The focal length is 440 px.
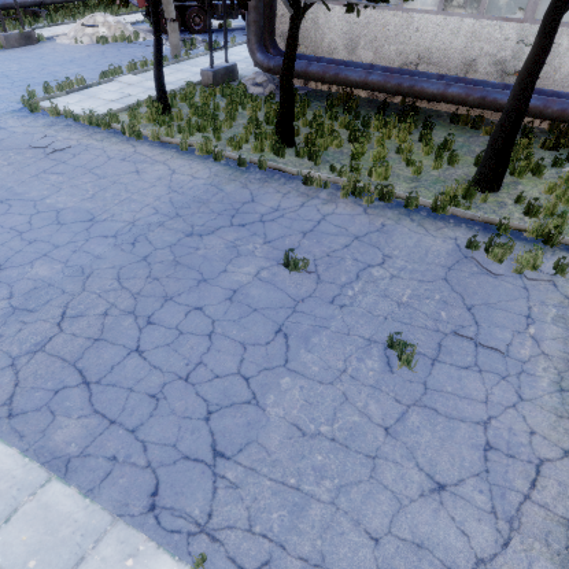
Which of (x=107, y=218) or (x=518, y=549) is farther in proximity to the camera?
(x=107, y=218)

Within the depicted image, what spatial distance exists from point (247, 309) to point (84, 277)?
121 inches

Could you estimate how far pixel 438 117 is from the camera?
16.1 meters

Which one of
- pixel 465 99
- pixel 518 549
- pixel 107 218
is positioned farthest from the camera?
pixel 465 99

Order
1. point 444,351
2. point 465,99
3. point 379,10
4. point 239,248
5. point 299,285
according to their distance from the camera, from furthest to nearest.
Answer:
1. point 379,10
2. point 465,99
3. point 239,248
4. point 299,285
5. point 444,351

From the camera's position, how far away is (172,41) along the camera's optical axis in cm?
2173

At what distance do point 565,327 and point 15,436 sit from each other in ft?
27.1

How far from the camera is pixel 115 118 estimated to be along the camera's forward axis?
46.6ft

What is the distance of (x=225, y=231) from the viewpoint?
936 cm

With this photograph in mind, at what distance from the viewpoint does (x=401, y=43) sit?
16.5 m

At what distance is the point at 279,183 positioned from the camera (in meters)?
11.4

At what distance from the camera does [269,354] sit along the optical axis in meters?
6.46

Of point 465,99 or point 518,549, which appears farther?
point 465,99

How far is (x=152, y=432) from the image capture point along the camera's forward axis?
526 cm

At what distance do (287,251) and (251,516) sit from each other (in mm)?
5351

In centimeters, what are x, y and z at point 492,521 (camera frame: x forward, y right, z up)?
(453, 226, -258)

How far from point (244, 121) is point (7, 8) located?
22518 millimetres

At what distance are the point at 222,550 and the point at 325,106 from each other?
15.6 meters

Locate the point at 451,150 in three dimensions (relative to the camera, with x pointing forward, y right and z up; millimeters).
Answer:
(13571, 4866, 3820)

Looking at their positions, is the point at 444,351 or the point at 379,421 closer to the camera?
the point at 379,421

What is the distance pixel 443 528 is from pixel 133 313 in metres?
5.39

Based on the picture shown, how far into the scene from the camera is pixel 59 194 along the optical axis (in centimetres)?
1046

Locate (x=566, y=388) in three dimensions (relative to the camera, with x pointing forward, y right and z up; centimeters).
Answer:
(615, 397, -150)
